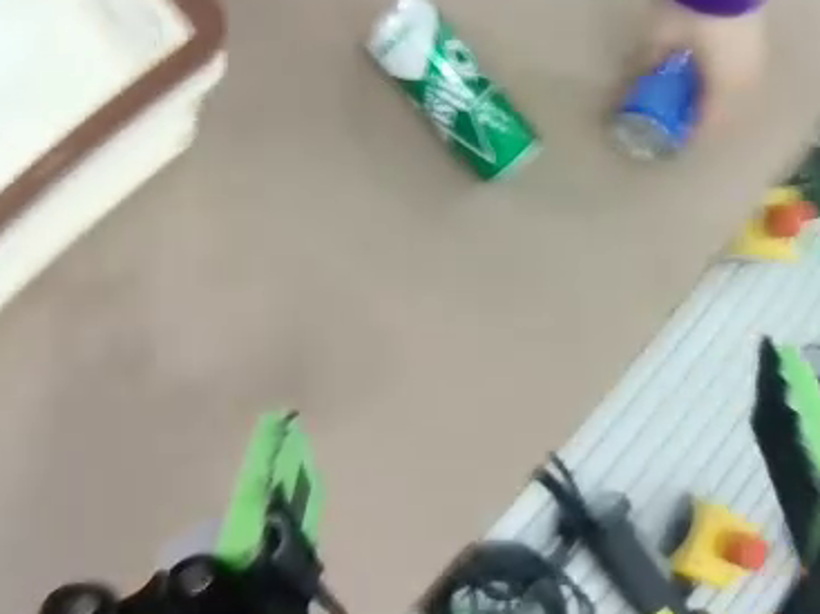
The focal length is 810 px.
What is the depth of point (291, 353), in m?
0.508
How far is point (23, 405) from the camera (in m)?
0.434
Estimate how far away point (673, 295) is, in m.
0.631
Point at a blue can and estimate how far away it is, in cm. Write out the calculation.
Location: (653, 121)
Endpoints: (636, 157), (689, 52)
Span in pixels = sqrt((689 - 636)**2 + (157 - 52)**2) = 118 px
True span ~ 9.2 cm
Depth = focal length * true span / span in pixels = 810 * 9.2 / 118 = 63.2 cm
